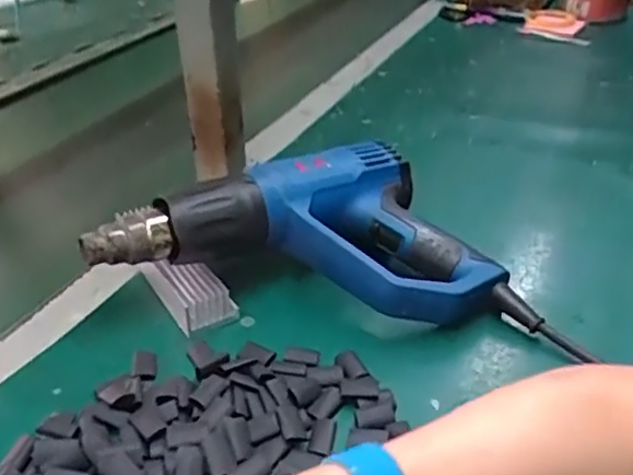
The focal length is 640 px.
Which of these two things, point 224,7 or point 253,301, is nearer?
point 253,301

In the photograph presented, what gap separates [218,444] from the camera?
0.38 meters

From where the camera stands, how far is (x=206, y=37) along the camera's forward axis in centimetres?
58.5

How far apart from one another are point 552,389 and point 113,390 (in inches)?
10.98

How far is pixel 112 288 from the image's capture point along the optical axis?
530mm

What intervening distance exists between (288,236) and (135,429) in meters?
0.18

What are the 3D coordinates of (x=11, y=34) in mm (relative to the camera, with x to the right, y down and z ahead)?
(-563, -375, 1186)

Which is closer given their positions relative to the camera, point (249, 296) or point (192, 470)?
point (192, 470)

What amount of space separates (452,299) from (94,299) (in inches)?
11.09

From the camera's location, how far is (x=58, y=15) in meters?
1.34

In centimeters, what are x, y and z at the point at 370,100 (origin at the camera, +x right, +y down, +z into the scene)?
(7.3, -18.6, 87.2)

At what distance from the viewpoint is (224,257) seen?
0.49 metres

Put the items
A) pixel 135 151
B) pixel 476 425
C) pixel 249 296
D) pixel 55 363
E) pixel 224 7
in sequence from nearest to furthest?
pixel 476 425
pixel 55 363
pixel 249 296
pixel 224 7
pixel 135 151

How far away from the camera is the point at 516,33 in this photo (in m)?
1.12

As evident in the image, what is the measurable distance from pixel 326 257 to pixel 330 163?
0.09 metres

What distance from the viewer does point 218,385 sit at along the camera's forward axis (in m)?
0.42

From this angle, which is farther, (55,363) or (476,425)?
(55,363)

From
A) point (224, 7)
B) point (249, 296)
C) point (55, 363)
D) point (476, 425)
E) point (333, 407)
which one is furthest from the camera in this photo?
point (224, 7)

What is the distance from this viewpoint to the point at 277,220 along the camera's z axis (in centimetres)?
50.1

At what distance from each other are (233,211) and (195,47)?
0.20 meters

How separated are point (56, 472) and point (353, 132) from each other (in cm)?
56.2

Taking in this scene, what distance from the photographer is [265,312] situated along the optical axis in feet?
1.64

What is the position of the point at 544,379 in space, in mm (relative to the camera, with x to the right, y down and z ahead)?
(100, 62, 281)
